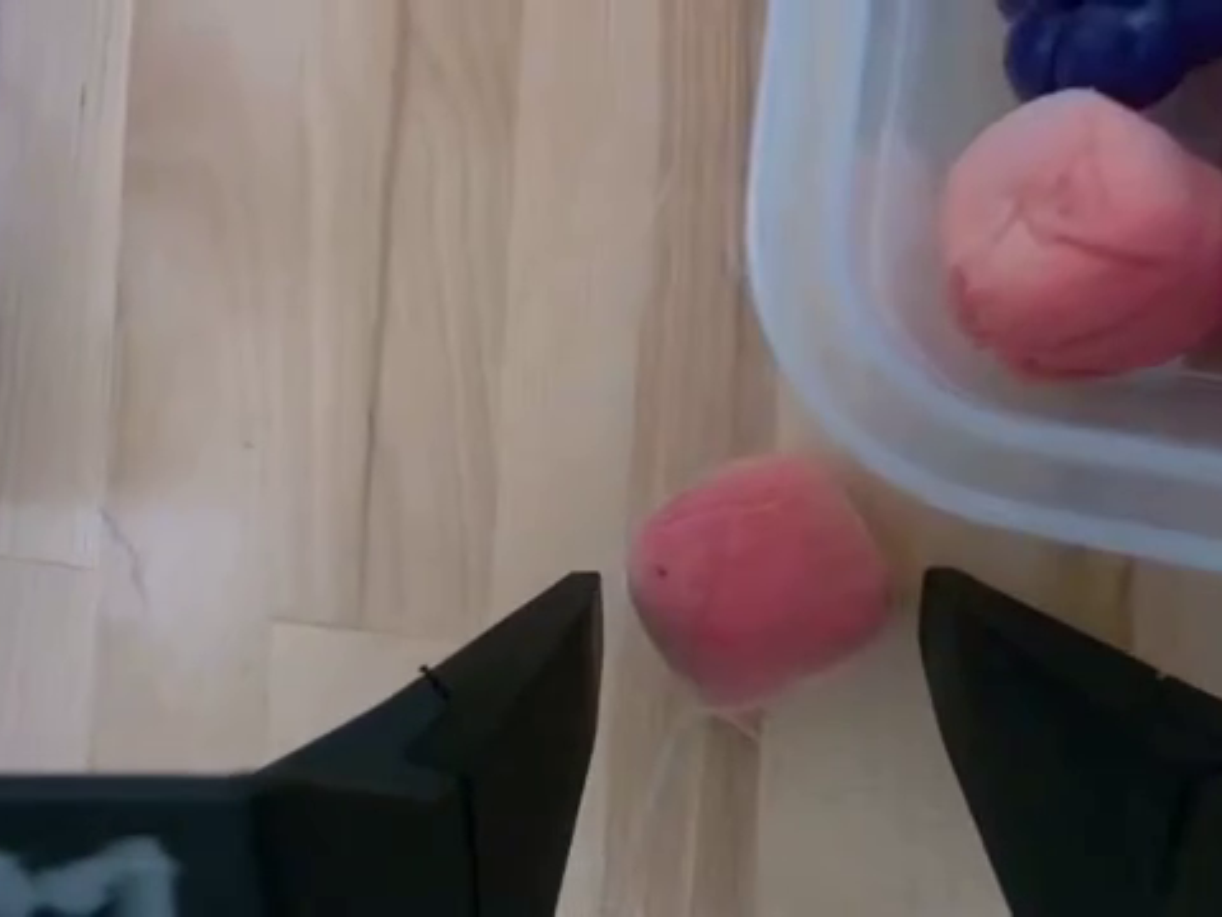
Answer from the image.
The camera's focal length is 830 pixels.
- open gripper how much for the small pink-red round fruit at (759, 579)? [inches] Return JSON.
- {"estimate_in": 1.3}
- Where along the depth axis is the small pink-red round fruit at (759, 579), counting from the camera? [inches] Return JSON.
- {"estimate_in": 4.0}
